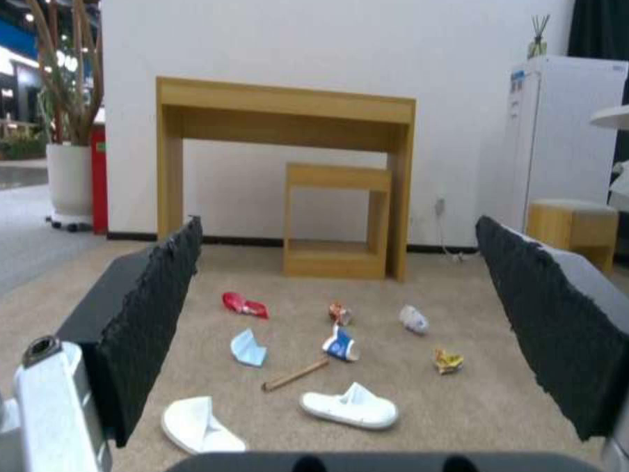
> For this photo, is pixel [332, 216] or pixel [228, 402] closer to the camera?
That would be pixel [228, 402].
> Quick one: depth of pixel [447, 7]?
It's roughly 2.30 m from the lens.
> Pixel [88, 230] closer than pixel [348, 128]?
no
